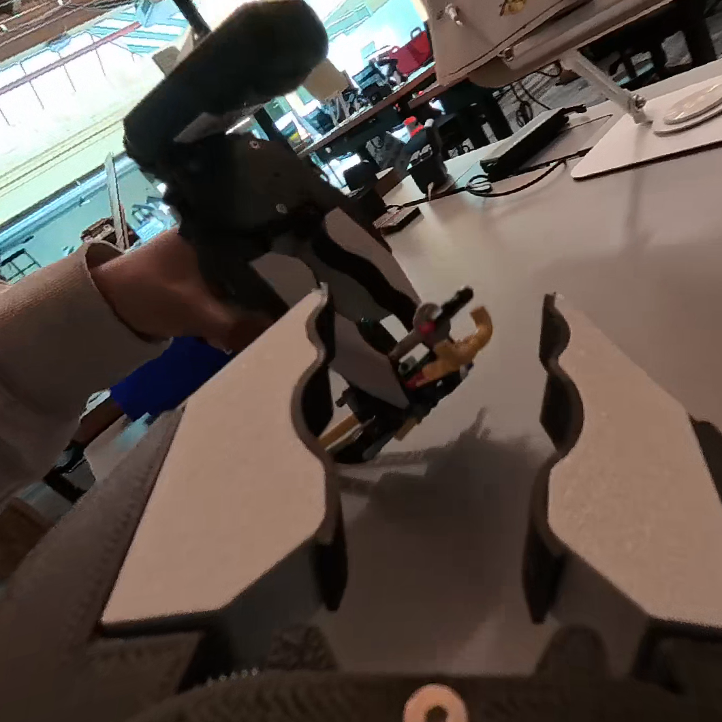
- point 189,373 camera range: 0.728 metres
- distance from camera to point 336,147: 3.317 metres
- point-to-point distance point 214,428–point 406,268: 0.569 metres
- distance between point 230,230 and point 608,43: 2.206 metres
- sensor-to-point 608,43 distance: 1.884 metres
- range point 291,432 to point 189,373: 0.667 metres
- point 406,268 depth (from camera): 0.642 metres
- estimated depth of point 214,428: 0.093 metres
